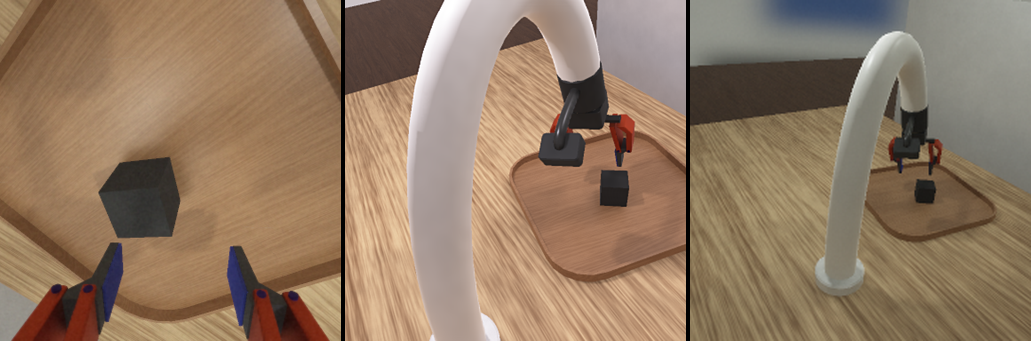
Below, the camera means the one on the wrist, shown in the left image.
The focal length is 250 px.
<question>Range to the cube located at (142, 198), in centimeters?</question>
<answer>Close to 17.2 centimeters.</answer>
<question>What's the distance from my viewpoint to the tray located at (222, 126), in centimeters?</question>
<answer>Roughly 18.1 centimeters.</answer>
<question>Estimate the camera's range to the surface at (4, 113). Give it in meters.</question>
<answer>About 0.209 meters from the camera.</answer>
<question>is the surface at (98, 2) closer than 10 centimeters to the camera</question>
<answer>No.</answer>
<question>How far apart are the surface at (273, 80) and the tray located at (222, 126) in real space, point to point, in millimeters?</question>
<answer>The distance is about 44 millimeters.</answer>
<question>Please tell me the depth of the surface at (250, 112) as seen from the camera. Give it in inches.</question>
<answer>6.8 inches.</answer>
